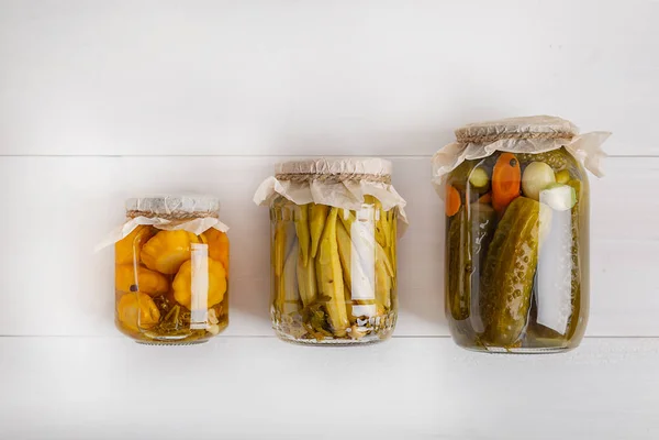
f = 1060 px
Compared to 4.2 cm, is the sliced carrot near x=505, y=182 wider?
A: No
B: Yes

A

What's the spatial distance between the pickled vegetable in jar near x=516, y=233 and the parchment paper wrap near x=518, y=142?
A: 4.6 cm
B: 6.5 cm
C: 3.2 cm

B

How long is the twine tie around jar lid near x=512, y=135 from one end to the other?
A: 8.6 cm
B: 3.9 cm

A

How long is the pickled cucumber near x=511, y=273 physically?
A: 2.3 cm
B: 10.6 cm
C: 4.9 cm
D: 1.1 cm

B

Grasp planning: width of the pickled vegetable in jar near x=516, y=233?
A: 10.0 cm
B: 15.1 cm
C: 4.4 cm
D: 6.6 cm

A

